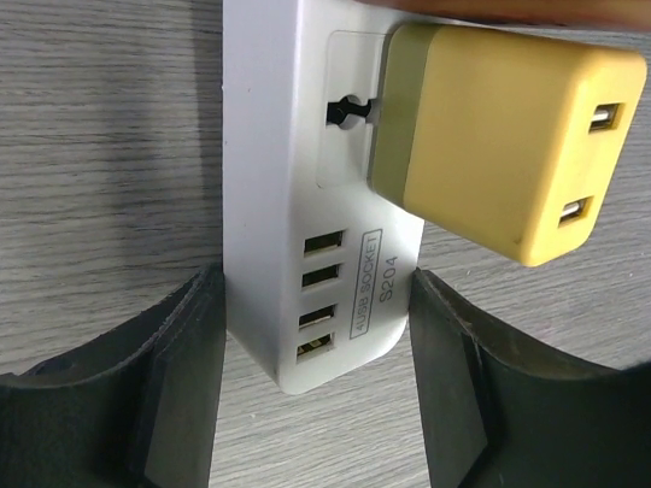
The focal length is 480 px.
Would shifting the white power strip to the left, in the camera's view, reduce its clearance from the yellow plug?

no

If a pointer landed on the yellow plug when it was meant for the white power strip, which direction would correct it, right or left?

left

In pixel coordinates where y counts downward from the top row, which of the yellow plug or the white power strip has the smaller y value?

the yellow plug

